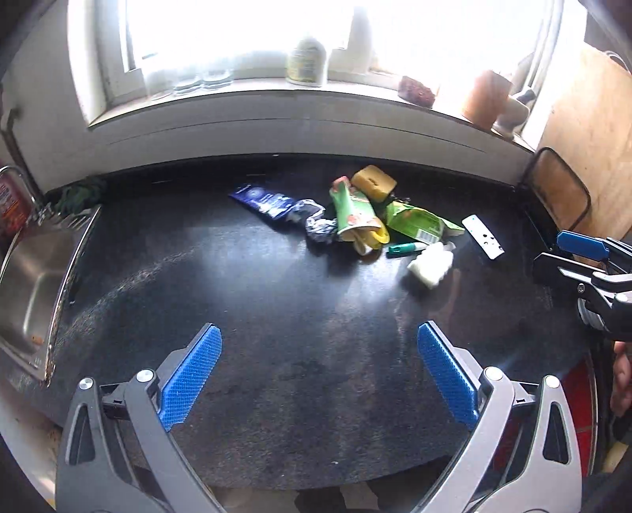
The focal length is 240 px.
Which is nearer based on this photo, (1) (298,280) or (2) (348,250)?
(1) (298,280)

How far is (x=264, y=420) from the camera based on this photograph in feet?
0.730

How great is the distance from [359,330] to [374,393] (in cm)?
8.5

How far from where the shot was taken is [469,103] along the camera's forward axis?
37.1 centimetres

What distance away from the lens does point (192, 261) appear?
332 millimetres

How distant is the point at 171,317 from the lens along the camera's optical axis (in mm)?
278

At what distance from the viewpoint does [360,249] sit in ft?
1.181

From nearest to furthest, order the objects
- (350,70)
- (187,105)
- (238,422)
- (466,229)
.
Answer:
(238,422)
(187,105)
(350,70)
(466,229)

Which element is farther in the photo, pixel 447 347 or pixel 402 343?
pixel 402 343

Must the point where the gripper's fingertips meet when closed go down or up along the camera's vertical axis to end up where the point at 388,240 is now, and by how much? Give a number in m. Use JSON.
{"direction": "up", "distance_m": 0.059}

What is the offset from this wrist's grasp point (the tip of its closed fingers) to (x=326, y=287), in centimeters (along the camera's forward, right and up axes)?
(20.1, 1.2, -1.0)

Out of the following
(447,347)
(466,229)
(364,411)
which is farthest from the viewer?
(466,229)

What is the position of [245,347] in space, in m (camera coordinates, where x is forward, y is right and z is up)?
(0.271, -0.088, -0.113)

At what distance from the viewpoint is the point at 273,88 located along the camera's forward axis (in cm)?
33.7

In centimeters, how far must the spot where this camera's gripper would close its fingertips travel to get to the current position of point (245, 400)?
18.6

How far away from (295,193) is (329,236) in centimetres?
13.2

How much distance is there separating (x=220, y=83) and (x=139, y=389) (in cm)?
47.2

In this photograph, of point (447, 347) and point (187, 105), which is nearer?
point (447, 347)

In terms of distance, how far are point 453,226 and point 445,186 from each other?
224mm

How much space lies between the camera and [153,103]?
30.9 centimetres

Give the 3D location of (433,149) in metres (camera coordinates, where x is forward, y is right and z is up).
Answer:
(0.455, 0.258, 0.234)

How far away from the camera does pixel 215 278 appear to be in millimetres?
320

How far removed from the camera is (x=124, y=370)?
0.219 metres

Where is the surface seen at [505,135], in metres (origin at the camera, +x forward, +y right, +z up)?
(0.406, 0.465, 0.295)

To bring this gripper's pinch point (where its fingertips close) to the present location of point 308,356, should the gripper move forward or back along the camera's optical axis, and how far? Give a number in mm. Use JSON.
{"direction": "forward", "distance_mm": 144}

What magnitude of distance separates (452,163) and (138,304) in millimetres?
683

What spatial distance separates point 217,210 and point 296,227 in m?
0.146
